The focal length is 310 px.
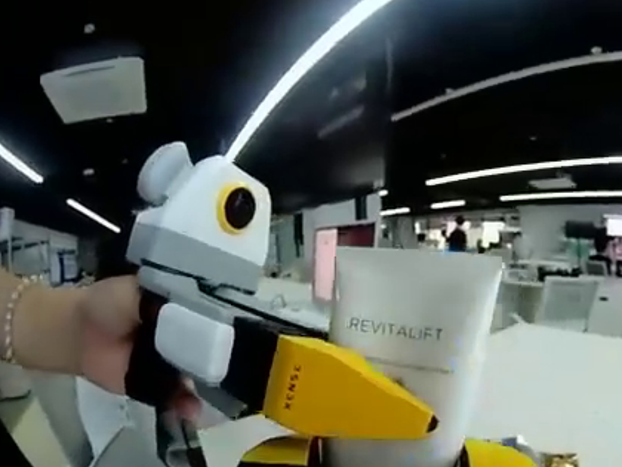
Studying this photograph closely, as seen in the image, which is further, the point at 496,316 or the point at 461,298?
the point at 496,316

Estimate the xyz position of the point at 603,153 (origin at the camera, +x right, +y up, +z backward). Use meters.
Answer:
(4.326, 1.578, -3.195)

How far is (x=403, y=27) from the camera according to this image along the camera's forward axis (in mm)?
2158

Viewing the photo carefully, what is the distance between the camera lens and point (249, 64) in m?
2.625

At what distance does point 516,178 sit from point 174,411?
6.280 metres

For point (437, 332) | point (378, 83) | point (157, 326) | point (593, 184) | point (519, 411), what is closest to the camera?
point (437, 332)

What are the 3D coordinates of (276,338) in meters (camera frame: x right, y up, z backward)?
(-0.011, -0.030, -0.088)

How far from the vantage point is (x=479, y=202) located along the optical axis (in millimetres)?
5262

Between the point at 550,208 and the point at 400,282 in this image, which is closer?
the point at 400,282

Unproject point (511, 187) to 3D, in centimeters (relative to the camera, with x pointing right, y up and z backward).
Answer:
(368.8, 103.2, -502.5)

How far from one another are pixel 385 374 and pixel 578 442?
1.652 feet

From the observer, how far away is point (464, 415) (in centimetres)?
7.5

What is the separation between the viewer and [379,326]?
8.7 centimetres

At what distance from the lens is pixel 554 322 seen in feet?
4.546

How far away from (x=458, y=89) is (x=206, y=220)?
3.497 meters

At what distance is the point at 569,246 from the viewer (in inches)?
170.78

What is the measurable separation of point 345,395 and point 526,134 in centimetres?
479.6

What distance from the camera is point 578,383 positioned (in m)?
0.444

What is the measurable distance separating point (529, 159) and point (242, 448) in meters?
5.602

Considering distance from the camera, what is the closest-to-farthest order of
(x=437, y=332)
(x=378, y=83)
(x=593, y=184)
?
(x=437, y=332) → (x=378, y=83) → (x=593, y=184)

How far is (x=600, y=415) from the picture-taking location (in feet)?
1.002

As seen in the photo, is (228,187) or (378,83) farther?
(378,83)

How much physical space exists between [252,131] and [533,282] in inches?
139.24
